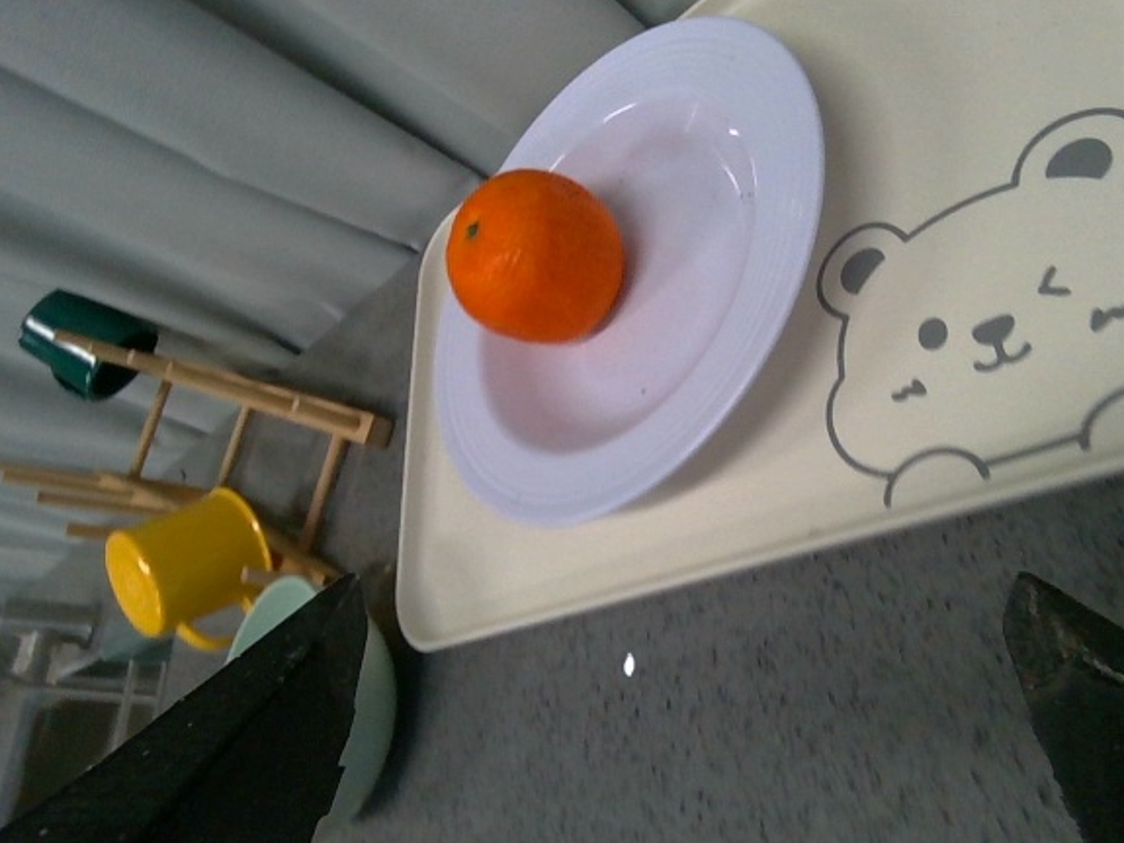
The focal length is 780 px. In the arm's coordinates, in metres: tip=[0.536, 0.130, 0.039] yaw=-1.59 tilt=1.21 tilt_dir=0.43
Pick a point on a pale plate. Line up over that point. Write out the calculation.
Pale plate: at (722, 237)
Spot straight below the gripper: (1083, 700)
Error right in the image: about -0.087 m
Error up in the image: about 0.187 m
Image right, in the arm's axes = (cos(yaw), sin(yaw)) = (cos(-1.59), sin(-1.59)) = (-0.019, -1.000)
Image up, in the arm's axes = (-sin(yaw), cos(yaw)) = (1.000, -0.019)
Move = error right * image right + error up * image up = -0.087 * (-0.019, -1.000) + 0.187 * (1.000, -0.019) = (0.189, 0.083) m
Goal = tip + move = (0.536, 0.130) + (0.189, 0.083) = (0.725, 0.213) m
Distance to move = sqrt(0.189^2 + 0.083^2) = 0.206 m
Lined up to begin with (within 0.02 m)? 0.206 >= 0.02, so no
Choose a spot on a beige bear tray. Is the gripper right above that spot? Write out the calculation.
Beige bear tray: at (995, 177)
Spot straight below the gripper: (1083, 700)
Error right in the image: about 0.016 m (as if seen from straight overhead; perspective puts the point's pixel left of the landing spot)
Error up in the image: about 0.151 m
Image right, in the arm's axes = (cos(yaw), sin(yaw)) = (cos(-1.59), sin(-1.59)) = (-0.019, -1.000)
Image up, in the arm's axes = (-sin(yaw), cos(yaw)) = (1.000, -0.019)
Move = error right * image right + error up * image up = 0.016 * (-0.019, -1.000) + 0.151 * (1.000, -0.019) = (0.151, -0.019) m
Goal = tip + move = (0.536, 0.130) + (0.151, -0.019) = (0.687, 0.111) m
Distance to move = sqrt(0.151^2 + (-0.019)^2) = 0.152 m
Lined up (within 0.02 m)? 0.152 >= 0.02, so no
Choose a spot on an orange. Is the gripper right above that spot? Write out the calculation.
Orange: at (534, 255)
Spot straight below the gripper: (1083, 700)
Error right in the image: about -0.137 m
Error up in the image: about 0.176 m
Image right, in the arm's axes = (cos(yaw), sin(yaw)) = (cos(-1.59), sin(-1.59)) = (-0.019, -1.000)
Image up, in the arm's axes = (-sin(yaw), cos(yaw)) = (1.000, -0.019)
Move = error right * image right + error up * image up = -0.137 * (-0.019, -1.000) + 0.176 * (1.000, -0.019) = (0.179, 0.134) m
Goal = tip + move = (0.536, 0.130) + (0.179, 0.134) = (0.715, 0.264) m
Distance to move = sqrt(0.179^2 + 0.134^2) = 0.224 m
Lined up (within 0.02 m)? 0.224 >= 0.02, so no
